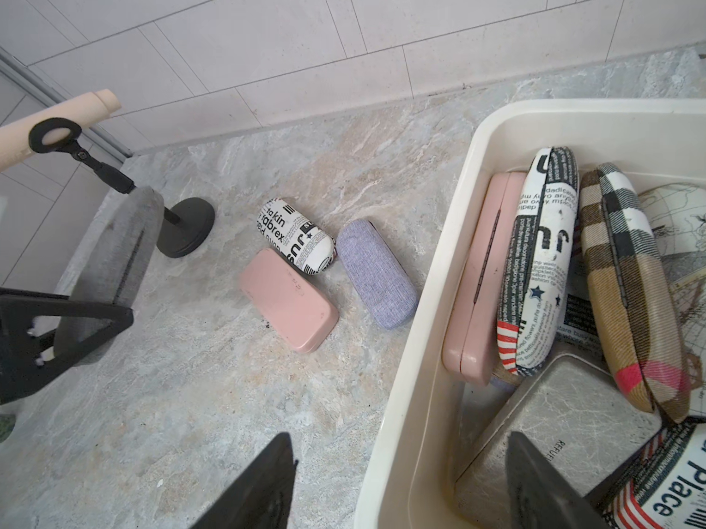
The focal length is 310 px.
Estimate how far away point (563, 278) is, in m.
0.201
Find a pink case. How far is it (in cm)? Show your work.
Location: (293, 304)
Endpoints: (267, 320), (306, 281)
Apparent size = √((306 − 267)² + (320 − 281)²) = 55 px
Actual size ≈ 6.9 cm
Depth = focal length × actual size ÷ apparent size = 310 × 6.9 ÷ 55 = 38.9 cm
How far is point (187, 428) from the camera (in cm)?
41.4
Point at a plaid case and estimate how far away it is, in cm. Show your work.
Location: (635, 314)
Endpoints: (596, 168), (657, 403)
Apparent size = √((657 − 596)² + (403 − 168)²) = 243 px
Actual size ≈ 14.5 cm
Depth = focal length × actual size ÷ apparent size = 310 × 14.5 ÷ 243 = 18.5 cm
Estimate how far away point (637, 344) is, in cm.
16.4
